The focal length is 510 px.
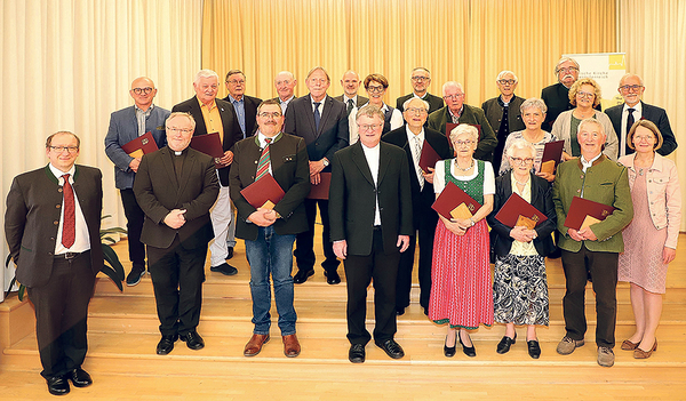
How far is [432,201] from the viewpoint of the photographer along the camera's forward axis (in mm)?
3422

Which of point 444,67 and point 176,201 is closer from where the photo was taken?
point 176,201

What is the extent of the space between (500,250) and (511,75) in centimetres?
171

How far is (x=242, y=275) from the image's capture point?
4.16 metres

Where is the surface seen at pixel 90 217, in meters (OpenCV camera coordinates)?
(-1.52, 0.10, 3.05)

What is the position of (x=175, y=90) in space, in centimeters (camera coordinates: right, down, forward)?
(-217, -142, 656)

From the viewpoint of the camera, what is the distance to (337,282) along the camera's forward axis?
157 inches

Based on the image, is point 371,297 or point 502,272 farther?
point 371,297

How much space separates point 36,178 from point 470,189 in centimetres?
256

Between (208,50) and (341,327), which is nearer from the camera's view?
(341,327)

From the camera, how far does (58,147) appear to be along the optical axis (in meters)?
2.89

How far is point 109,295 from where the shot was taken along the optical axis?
159 inches

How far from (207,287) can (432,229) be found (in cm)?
186

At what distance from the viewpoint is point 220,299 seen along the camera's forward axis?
3.99 m

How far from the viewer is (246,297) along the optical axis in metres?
4.01

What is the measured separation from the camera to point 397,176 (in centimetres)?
312

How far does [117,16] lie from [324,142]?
319cm

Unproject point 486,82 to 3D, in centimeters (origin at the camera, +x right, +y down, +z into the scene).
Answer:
(210, -172, 741)

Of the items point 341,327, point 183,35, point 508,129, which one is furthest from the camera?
point 183,35

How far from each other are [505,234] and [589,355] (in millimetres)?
1037

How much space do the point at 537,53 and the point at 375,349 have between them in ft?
18.4

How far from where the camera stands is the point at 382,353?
335 cm

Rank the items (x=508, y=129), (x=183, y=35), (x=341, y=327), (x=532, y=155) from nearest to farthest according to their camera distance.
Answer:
(x=532, y=155) → (x=341, y=327) → (x=508, y=129) → (x=183, y=35)
